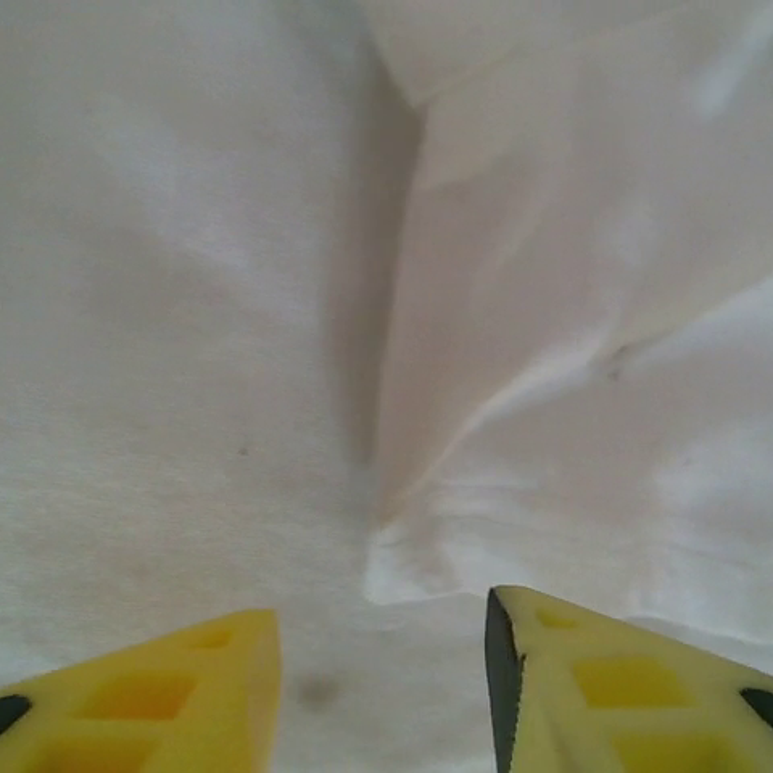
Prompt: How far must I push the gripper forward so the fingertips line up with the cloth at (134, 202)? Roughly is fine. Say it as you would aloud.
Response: twenty millimetres

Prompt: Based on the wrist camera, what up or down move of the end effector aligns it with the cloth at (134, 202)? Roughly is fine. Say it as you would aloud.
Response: fifty-seven millimetres up

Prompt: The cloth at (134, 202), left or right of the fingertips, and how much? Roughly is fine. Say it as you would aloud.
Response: thirty-four millimetres to the left

